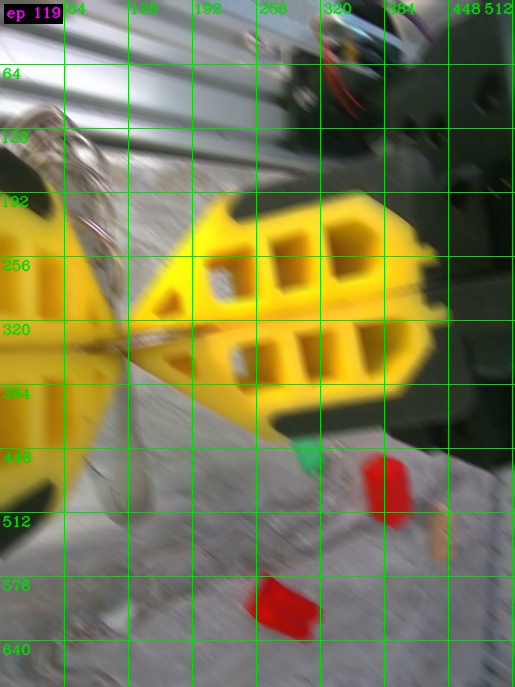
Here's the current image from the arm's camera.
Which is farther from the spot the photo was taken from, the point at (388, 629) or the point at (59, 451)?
The point at (388, 629).
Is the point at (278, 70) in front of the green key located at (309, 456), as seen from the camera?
yes
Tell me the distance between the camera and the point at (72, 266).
2.8 inches, roughly.
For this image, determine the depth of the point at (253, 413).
Estimated at 3.3 inches.
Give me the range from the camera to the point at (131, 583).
Looks like 10.7 inches.
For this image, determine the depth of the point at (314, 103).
Somewhere near 12.4 inches.
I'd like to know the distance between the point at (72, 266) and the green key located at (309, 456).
Straight line: 12.4 inches.
